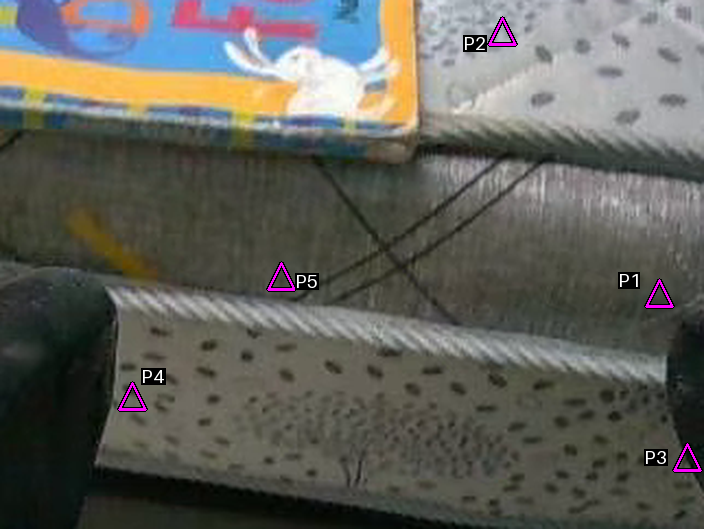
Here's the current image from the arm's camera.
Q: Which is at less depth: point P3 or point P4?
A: point P3
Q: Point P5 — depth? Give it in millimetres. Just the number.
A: 282
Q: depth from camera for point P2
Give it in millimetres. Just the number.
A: 295
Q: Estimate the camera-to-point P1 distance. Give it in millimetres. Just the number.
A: 272
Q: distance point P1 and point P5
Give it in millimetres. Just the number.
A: 118
